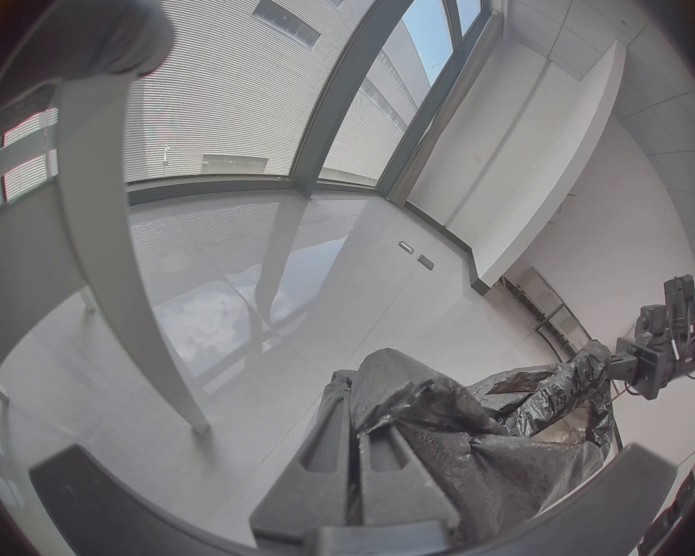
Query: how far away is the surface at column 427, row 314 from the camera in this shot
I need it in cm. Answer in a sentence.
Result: Seen from the camera, the surface at column 427, row 314 lies at a depth of 82.5 cm.
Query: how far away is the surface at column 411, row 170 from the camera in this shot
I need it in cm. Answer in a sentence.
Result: Seen from the camera, the surface at column 411, row 170 lies at a depth of 217.7 cm.
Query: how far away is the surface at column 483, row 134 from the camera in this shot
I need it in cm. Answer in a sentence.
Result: Seen from the camera, the surface at column 483, row 134 lies at a depth of 182.6 cm.
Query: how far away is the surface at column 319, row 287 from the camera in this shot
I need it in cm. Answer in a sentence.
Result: Seen from the camera, the surface at column 319, row 287 lies at a depth of 65.0 cm.
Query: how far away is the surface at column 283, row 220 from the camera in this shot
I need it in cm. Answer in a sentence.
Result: Seen from the camera, the surface at column 283, row 220 lies at a depth of 86.7 cm.
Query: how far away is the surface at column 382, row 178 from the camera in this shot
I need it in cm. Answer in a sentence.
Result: Seen from the camera, the surface at column 382, row 178 lies at a depth of 234.1 cm.
